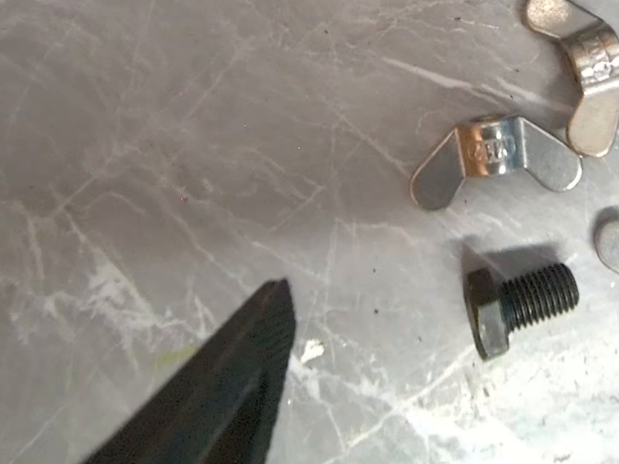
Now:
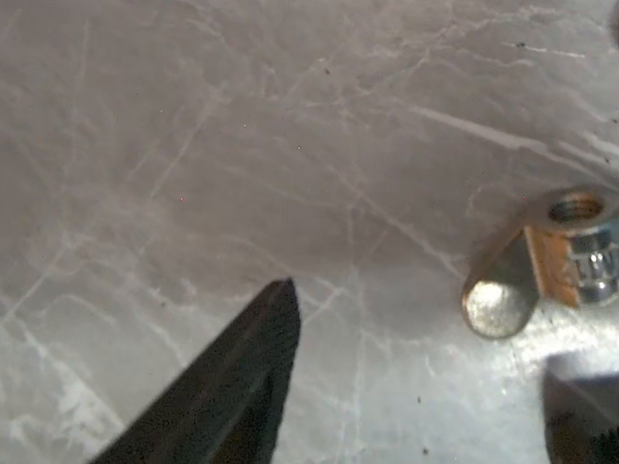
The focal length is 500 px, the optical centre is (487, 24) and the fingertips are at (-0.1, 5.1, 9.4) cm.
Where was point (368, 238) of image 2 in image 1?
[345, 148]
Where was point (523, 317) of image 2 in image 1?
[450, 194]
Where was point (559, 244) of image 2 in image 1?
[474, 134]
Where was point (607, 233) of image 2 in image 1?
[505, 127]
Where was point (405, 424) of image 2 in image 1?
[362, 290]
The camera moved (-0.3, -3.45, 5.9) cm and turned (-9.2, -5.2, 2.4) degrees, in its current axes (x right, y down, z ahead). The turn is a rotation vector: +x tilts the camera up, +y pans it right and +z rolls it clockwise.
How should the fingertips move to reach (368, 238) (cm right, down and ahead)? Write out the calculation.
Match in image 1: (345, 148)
Lens distortion: small
Without the rotation = (345, 148) rotated by (9.2, 5.2, -2.4) degrees = (399, 68)
Shift in y = 68 − 238 = -170 px
Pixels from centre = 68 − 24 = 44 px
Depth = (focal length × move down − pixels from centre × move ahead) ÷ shift = (500 × (-3.45) − 44 × 5.9) ÷ (-170) = (-1725 − 259.6) ÷ (-170) = -1984.6 ÷ (-170) = 11.7 cm
Right of the camera ≈ -2.8 cm
Down from the camera ≈ 4.6 cm
From the fingertips = (right, down, depth) − fingertips = (-2.8, 4.6, 11.7) − (-0.1, 5.1, 9.4) = (-2.7, -0.5, 2.3) cm
Would the fingertips close on that exact spot? no
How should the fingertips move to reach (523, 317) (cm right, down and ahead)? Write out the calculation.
Match in image 1: (450, 194)
Lens distortion: small
Without the rotation = (450, 194) rotated by (9.2, 5.2, -2.4) degrees = (501, 108)
Shift in y = 108 − 317 = -209 px
Pixels from centre = 108 − 24 = 84 px
Depth = (focal length × move down − pixels from centre × move ahead) ÷ shift = (500 × (-3.45) − 84 × 5.9) ÷ (-209) = (-1725 − 495.6) ÷ (-209) = -2220.6 ÷ (-209) = 10.6 cm
Right of the camera ≈ 0.8 cm
Down from the camera ≈ 5.8 cm
From the fingertips = (right, down, depth) − fingertips = (0.8, 5.8, 10.6) − (-0.1, 5.1, 9.4) = (0.9, 0.7, 1.2) cm
Would the fingertips close on that exact spot? maybe
